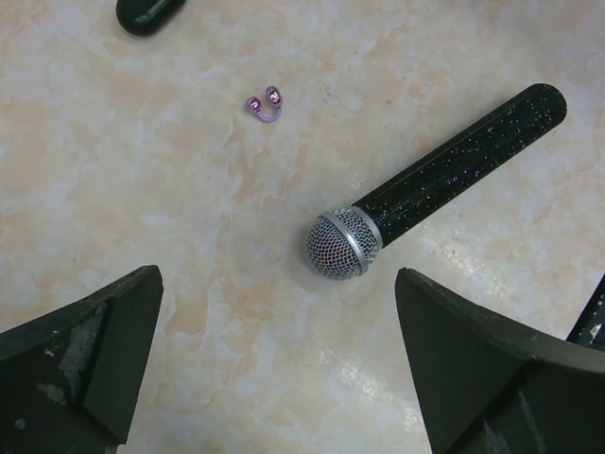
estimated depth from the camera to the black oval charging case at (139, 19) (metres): 0.329
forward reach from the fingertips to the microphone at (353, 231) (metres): 0.092
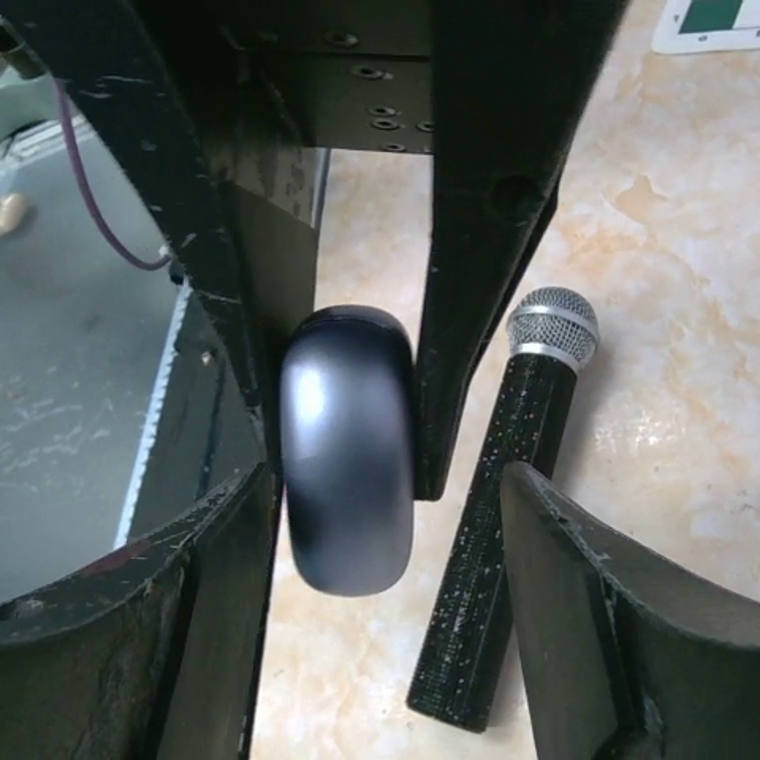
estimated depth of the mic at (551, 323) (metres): 0.362
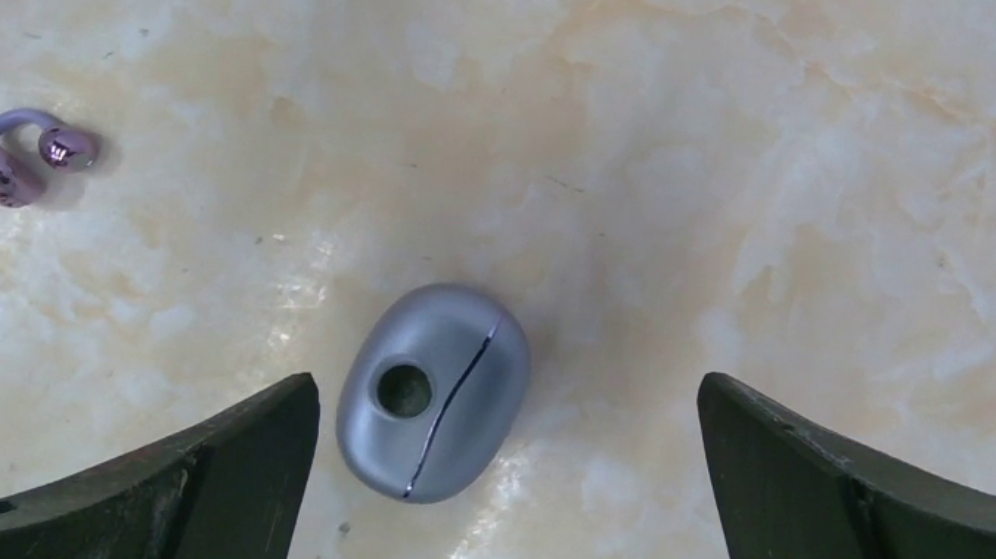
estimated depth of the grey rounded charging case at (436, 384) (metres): 0.173
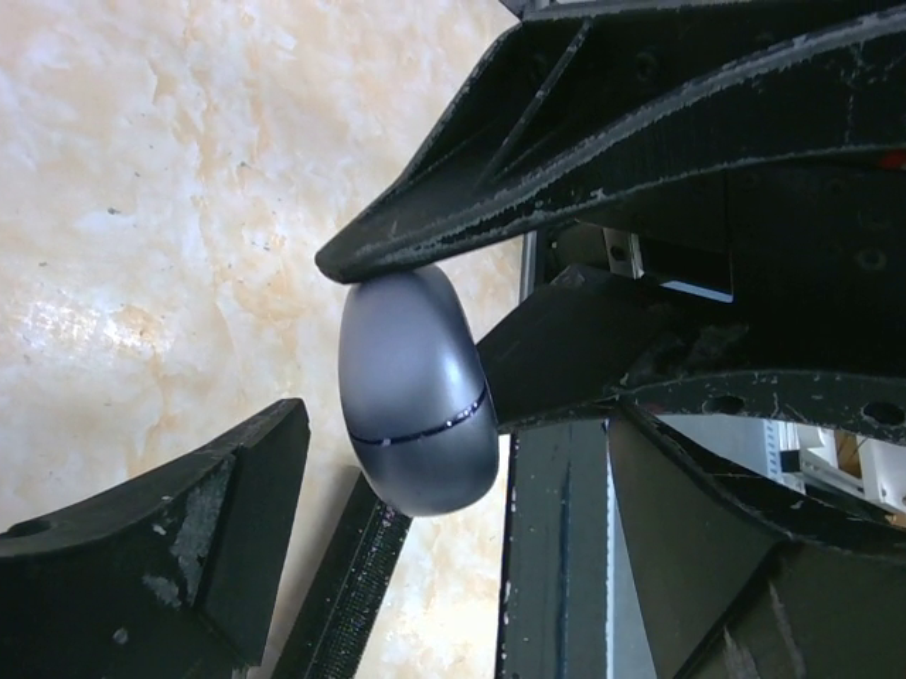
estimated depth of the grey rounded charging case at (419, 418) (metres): 0.110
